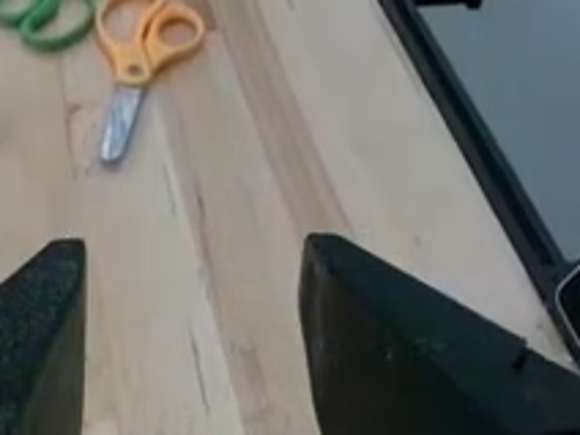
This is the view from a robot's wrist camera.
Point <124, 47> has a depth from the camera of 43.1 centimeters.
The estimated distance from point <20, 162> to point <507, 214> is 22.0 centimeters.
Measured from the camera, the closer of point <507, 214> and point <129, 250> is point <129, 250>.
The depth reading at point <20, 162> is 38.2 centimeters.
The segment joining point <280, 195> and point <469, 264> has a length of 8.5 centimeters.
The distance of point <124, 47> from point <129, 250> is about 11.7 centimeters.
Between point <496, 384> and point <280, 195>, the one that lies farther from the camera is point <280, 195>.
